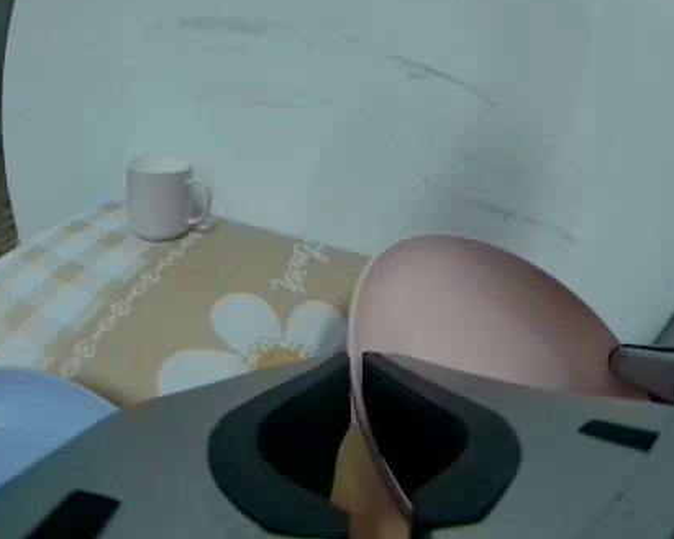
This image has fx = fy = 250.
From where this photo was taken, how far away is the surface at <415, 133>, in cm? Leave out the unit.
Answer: 29.4
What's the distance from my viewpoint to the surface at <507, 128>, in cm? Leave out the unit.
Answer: 27.6
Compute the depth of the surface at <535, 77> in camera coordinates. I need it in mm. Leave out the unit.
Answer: 229
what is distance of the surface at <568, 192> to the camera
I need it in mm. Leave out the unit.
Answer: 315
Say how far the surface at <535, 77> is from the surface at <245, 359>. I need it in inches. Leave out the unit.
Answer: 19.9
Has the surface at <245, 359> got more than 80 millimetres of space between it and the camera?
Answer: Yes
